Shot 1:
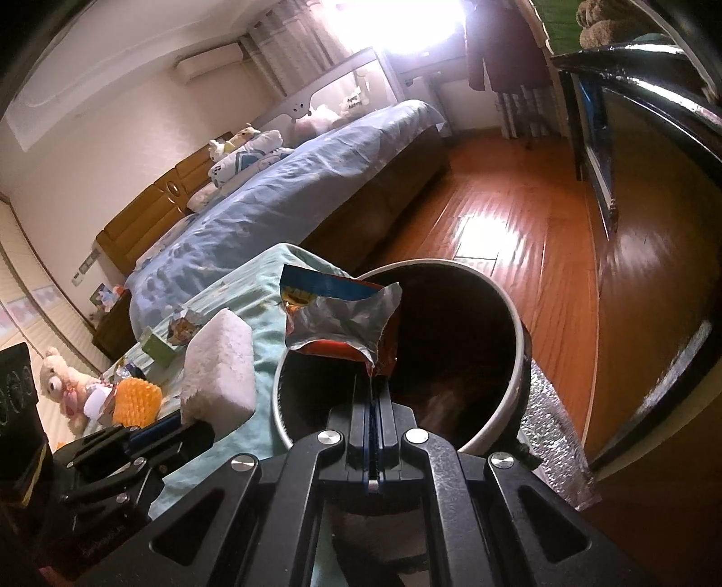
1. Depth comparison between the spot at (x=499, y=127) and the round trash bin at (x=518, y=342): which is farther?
spot at (x=499, y=127)
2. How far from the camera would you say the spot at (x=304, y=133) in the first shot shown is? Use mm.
1940
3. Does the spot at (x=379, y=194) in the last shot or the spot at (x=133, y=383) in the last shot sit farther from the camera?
spot at (x=379, y=194) in the last shot
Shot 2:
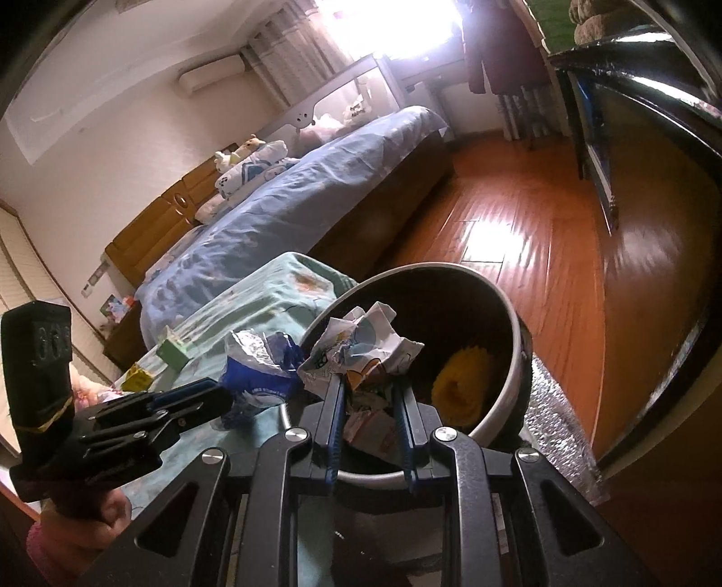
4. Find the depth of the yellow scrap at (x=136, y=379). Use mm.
362
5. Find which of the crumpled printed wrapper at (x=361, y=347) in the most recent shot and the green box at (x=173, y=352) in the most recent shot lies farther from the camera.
green box
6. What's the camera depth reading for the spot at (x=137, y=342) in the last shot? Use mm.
1712
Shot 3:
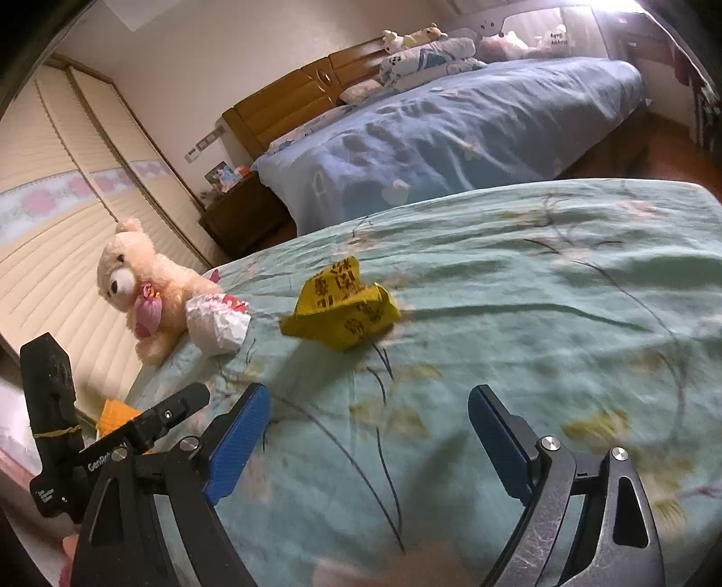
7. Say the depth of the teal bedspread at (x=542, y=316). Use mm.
129
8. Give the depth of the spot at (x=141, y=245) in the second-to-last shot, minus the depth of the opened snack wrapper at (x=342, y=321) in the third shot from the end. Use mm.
1706
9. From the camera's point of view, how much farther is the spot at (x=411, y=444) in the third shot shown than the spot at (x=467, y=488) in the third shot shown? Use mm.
26
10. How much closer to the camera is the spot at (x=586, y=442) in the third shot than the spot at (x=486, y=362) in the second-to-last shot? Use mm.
172
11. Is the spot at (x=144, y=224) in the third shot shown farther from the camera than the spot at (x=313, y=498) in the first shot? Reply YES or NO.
YES
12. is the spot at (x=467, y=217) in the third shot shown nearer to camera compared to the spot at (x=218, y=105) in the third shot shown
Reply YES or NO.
YES
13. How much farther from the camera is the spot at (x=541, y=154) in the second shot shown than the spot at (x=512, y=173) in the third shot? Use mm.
960
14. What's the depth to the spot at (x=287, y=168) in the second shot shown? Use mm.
1682
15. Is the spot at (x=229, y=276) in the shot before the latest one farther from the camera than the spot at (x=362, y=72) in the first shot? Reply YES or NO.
NO
